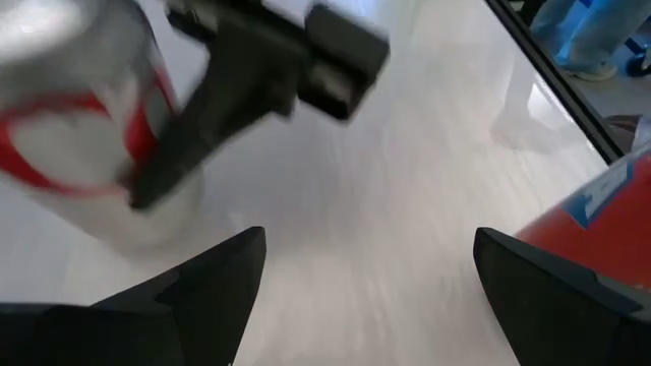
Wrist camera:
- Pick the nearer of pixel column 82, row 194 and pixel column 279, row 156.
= pixel column 82, row 194
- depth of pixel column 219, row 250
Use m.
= 0.09
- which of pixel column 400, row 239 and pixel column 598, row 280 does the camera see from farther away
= pixel column 400, row 239
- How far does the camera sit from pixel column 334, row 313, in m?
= 0.17
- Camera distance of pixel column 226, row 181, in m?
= 0.20
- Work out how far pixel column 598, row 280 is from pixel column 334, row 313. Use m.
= 0.12
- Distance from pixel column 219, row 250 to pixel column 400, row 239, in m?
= 0.13
